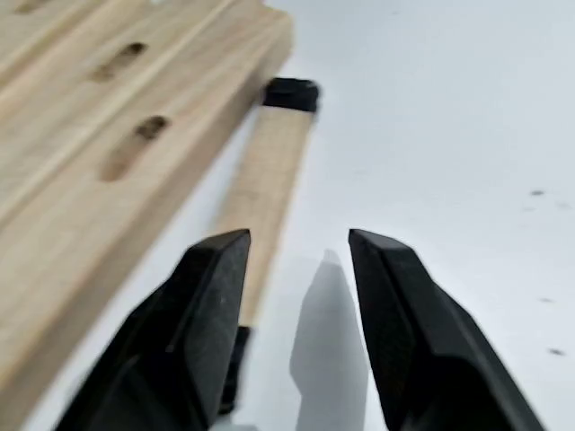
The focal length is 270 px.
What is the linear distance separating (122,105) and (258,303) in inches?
4.35

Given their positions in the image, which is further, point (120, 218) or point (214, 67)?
point (214, 67)

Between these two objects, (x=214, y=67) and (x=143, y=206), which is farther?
(x=214, y=67)

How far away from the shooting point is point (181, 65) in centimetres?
14.1

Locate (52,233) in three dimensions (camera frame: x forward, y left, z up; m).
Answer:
(0.098, 0.086, -0.001)

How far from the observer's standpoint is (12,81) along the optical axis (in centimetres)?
12.5

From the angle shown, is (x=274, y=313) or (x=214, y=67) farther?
(x=214, y=67)

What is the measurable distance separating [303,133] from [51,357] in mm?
133

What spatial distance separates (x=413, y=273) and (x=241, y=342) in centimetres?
6.3

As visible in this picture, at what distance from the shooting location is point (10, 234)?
97 millimetres

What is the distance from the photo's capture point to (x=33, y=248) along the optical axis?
9.6 centimetres

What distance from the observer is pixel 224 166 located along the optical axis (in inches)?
5.44

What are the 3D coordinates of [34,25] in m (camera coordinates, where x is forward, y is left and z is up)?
(0.142, 0.138, 0.111)

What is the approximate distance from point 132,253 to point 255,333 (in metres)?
0.06

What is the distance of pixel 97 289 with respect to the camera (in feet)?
0.33

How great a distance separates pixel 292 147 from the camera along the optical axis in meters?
0.13

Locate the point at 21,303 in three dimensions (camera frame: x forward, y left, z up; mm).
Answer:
(88, 88, -24)

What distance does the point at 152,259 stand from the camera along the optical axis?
4.52 inches

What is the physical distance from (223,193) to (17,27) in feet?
0.48

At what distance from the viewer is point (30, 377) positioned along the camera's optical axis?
85 mm

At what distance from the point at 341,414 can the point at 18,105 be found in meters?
0.18
